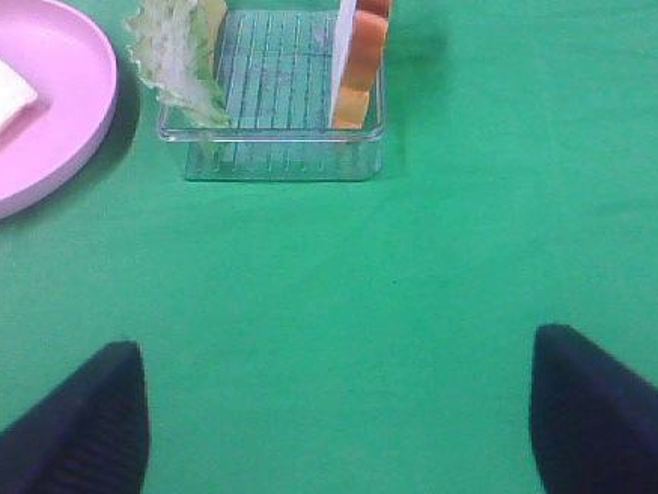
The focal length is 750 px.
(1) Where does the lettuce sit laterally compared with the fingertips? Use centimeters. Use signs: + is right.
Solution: -8.6
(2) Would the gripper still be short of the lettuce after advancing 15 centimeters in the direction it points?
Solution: yes
